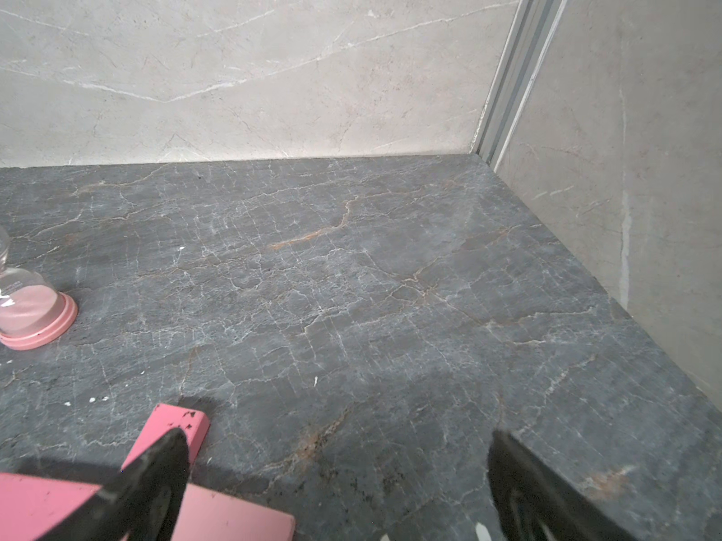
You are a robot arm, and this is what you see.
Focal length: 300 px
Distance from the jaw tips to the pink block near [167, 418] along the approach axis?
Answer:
0.050 meters
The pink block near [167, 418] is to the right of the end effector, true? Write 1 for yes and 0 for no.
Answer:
0
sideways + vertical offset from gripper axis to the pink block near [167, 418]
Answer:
0.096 meters left, 0.052 meters down
